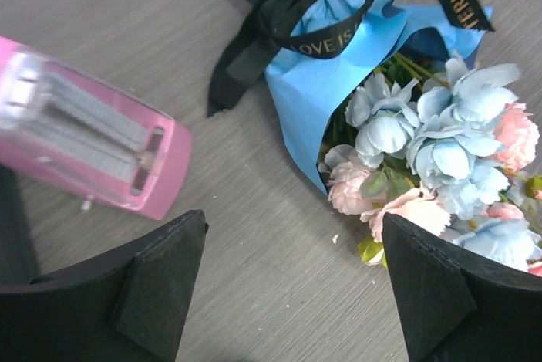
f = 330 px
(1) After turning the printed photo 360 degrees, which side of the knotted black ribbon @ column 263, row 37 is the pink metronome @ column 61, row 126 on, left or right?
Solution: Left.
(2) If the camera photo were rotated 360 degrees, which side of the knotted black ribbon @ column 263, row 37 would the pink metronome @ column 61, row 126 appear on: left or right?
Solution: Left.
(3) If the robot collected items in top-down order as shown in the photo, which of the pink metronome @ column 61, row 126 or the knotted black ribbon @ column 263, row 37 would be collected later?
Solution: The pink metronome.
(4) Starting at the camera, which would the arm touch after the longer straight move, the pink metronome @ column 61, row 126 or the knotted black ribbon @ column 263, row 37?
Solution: The knotted black ribbon.
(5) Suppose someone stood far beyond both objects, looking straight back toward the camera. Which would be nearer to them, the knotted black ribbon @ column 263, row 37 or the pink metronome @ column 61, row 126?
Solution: The knotted black ribbon.
